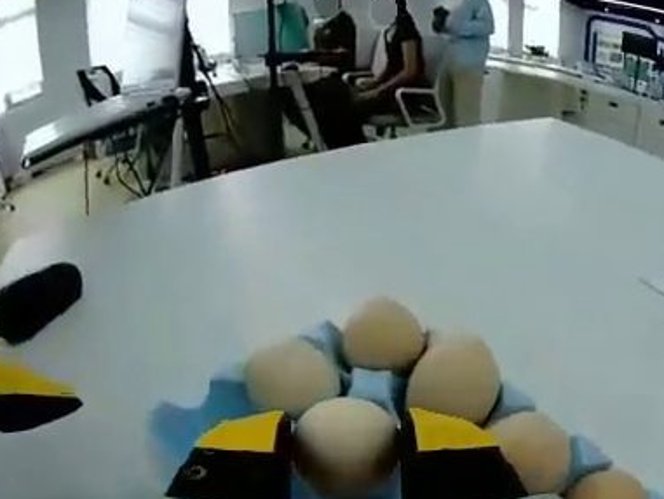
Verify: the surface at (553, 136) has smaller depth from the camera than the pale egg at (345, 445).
no
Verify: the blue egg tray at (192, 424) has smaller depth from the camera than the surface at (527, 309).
yes
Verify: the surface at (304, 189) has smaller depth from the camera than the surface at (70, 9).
yes
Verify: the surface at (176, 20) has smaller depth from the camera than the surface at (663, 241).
no
